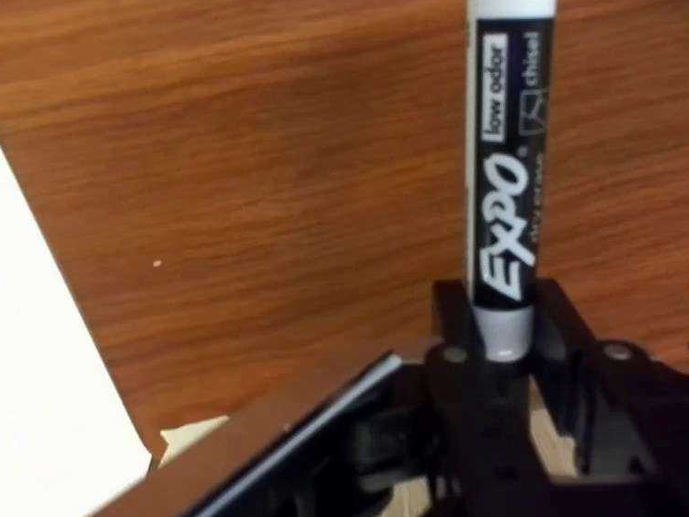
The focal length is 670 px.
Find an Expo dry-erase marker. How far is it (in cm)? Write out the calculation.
Pixel: (510, 148)
Edges: (466, 149), (545, 149)
Span in the image = 545 - 466 = 79 px
Physical span ~ 1.6 cm
Depth = focal length * physical span / span in the image = 670 * 1.6 / 79 = 13.6 cm
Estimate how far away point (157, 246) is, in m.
0.233
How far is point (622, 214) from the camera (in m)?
0.241
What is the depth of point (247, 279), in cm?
24.2
